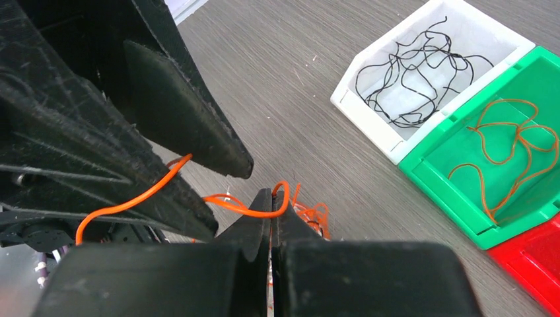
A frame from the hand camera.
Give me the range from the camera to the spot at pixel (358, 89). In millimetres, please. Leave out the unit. 361
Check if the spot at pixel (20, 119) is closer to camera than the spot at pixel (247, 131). yes
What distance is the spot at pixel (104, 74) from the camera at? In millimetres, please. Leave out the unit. 121
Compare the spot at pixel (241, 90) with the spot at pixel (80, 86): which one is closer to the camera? spot at pixel (80, 86)
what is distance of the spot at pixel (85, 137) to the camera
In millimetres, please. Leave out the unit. 77
